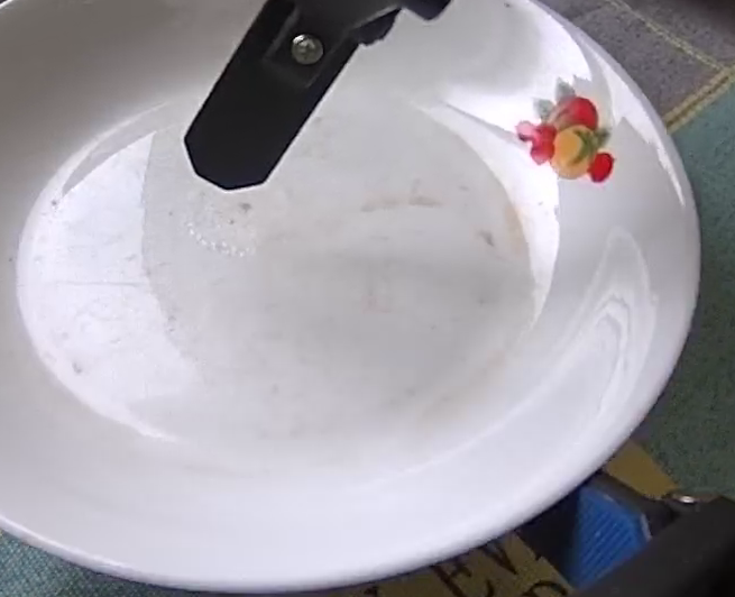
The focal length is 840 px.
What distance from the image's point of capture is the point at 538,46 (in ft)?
0.596

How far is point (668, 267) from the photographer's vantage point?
0.450ft

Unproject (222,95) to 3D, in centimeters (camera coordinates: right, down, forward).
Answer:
(-2.4, -3.4, 13.8)

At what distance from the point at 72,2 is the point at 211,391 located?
10.5 cm

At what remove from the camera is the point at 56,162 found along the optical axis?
0.184 meters

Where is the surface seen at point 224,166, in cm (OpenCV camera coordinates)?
(-2.5, -2.4, 14.7)

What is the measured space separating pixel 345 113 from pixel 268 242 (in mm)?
43

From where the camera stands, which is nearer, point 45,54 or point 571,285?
point 571,285

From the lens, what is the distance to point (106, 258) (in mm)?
173

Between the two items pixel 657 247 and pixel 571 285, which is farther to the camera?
pixel 571 285

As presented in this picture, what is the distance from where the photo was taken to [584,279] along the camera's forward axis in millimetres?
161

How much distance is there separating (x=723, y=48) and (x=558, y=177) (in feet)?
0.558

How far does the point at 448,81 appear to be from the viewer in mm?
197

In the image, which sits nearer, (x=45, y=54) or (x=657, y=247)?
(x=657, y=247)

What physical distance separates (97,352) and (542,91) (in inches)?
4.32

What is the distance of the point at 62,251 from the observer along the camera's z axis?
0.172 meters

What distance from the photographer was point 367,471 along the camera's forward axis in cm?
14.2
